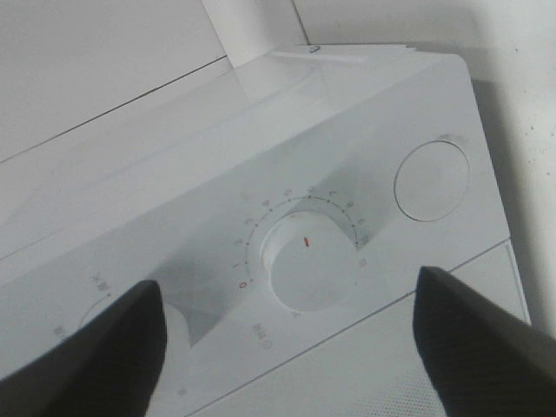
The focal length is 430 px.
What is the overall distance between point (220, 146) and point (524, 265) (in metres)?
0.171

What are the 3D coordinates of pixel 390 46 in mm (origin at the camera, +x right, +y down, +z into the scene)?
(58, -76, 226)

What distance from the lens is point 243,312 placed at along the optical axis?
178 millimetres

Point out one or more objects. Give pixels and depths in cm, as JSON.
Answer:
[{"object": "button", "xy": [431, 182], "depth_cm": 18.3}]

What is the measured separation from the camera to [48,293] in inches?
6.18

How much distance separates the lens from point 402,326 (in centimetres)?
20.1

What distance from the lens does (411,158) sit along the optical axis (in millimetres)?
178

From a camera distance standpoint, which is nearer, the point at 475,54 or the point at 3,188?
the point at 475,54

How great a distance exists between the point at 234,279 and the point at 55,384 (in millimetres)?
104

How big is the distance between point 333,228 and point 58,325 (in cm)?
10.7

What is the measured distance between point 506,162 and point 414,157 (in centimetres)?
6.0

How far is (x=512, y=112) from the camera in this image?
187 mm

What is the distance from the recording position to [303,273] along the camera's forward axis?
0.535ft

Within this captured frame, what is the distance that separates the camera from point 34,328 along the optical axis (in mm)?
159

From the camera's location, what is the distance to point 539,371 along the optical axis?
0.071m

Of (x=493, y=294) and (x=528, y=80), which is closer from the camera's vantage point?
(x=528, y=80)

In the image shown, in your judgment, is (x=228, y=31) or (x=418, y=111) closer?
(x=418, y=111)

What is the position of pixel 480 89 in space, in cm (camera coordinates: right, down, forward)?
(9.2, -4.7, 19.9)
